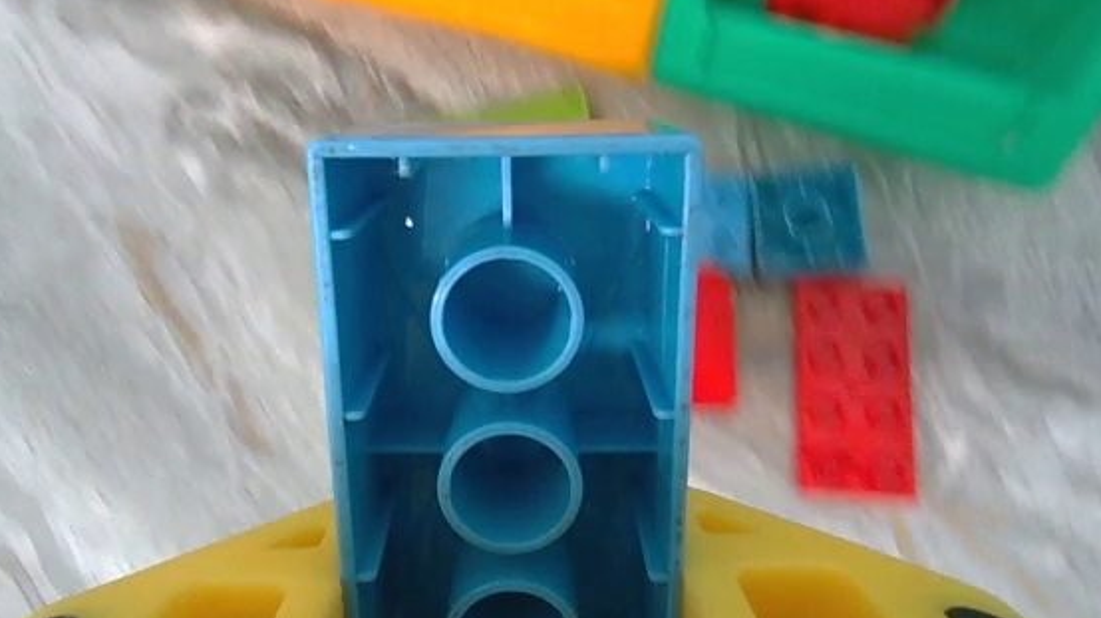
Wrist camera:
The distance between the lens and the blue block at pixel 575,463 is seven centimetres.
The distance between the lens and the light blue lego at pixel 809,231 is twenty-four centimetres.
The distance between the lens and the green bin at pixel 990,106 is twenty-one centimetres.
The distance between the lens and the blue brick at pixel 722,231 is twenty-five centimetres.
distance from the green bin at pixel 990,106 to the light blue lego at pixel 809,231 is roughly six centimetres
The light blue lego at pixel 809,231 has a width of three centimetres.
